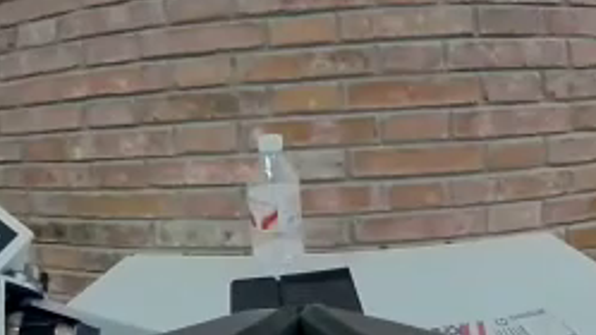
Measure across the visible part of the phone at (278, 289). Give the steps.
Real size ≈ 12.1 cm
Edges: (230, 289), (355, 289)
Size in the image = 355 − 230 = 125 px
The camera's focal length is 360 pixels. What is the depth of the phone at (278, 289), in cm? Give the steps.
Distance from the camera = focal length × real size / size in the image = 360 × 12.1 / 125 = 34.8 cm
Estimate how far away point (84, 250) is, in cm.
67.5
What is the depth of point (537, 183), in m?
0.60
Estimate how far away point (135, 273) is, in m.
0.58
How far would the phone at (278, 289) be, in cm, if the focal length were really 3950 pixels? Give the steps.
Distance from the camera = focal length × real size / size in the image = 3950 × 12.1 / 125 = 382.4 cm
